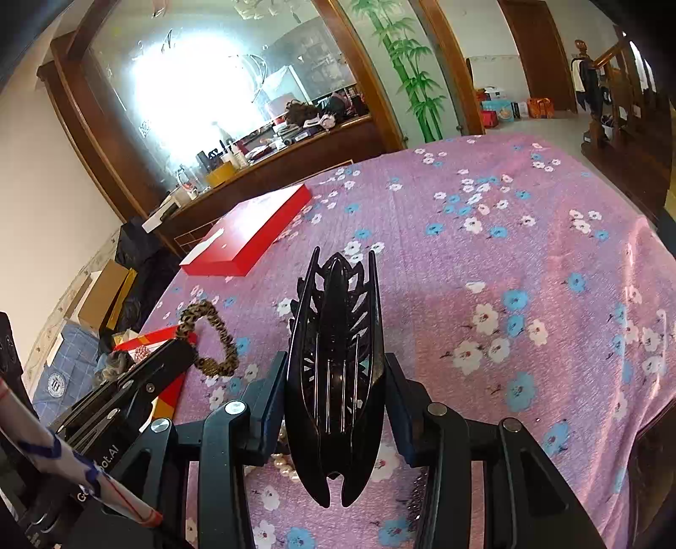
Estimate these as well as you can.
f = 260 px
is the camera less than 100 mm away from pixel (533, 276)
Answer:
No.
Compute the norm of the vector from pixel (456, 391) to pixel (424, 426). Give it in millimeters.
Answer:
104 mm.
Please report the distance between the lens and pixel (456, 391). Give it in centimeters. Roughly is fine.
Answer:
16 cm.
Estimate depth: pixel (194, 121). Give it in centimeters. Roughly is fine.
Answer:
83 cm.
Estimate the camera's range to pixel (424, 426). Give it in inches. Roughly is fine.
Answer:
3 in.
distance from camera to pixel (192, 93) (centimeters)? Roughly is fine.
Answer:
72 cm.
